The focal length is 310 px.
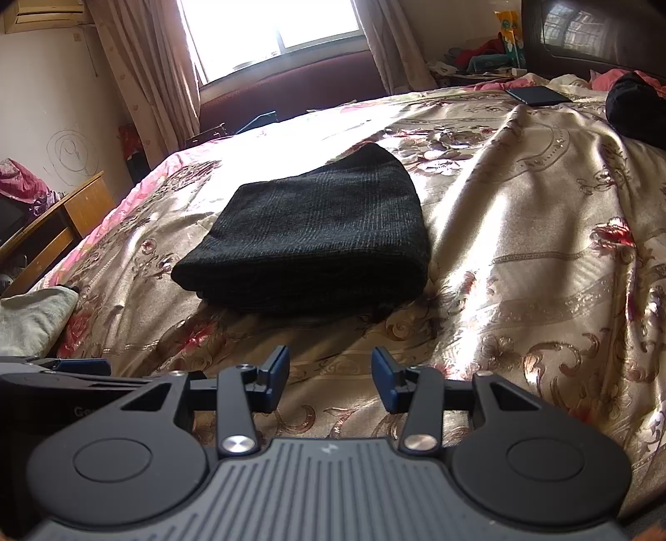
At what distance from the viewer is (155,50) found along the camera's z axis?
163.2cm

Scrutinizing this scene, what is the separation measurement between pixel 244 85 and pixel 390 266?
2437mm

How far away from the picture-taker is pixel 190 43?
1.717m

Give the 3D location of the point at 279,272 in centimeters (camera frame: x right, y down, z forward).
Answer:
(-3.7, -0.7, 23.2)

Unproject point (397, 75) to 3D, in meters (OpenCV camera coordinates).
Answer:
(0.474, -1.430, 1.762)

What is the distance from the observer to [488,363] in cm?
14.8

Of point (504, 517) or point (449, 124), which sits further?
point (449, 124)

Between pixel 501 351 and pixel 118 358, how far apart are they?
1.145 feet

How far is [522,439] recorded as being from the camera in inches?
2.04

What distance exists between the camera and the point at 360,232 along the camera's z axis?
0.796 ft

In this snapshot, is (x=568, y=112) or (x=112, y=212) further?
(x=112, y=212)

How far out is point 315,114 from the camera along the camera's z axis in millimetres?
1104

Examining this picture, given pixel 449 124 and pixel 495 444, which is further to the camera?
pixel 449 124

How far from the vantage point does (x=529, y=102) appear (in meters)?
0.651

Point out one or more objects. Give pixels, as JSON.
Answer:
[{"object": "black garment", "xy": [637, 108]}, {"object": "window", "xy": [271, 33]}, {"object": "dark headboard", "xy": [590, 37]}, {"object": "wooden desk", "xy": [58, 224]}]

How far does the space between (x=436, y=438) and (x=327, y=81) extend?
7.648ft

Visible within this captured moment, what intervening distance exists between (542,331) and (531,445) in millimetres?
133

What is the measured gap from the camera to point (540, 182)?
292 mm
